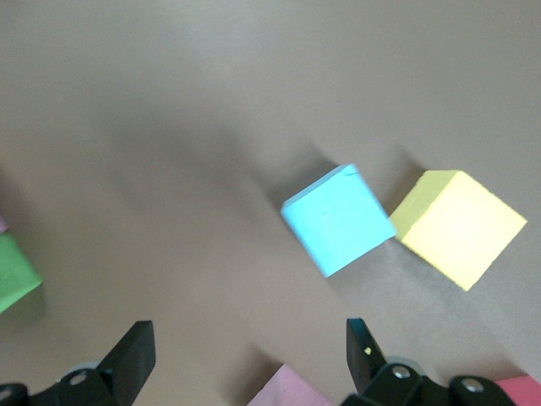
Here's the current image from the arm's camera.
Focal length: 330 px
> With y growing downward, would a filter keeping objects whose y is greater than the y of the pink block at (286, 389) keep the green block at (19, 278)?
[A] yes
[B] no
[B] no
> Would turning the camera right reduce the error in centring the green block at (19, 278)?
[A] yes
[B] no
[B] no
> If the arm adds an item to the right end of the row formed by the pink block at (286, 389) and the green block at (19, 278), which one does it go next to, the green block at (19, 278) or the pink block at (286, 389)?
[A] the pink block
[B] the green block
[A] the pink block
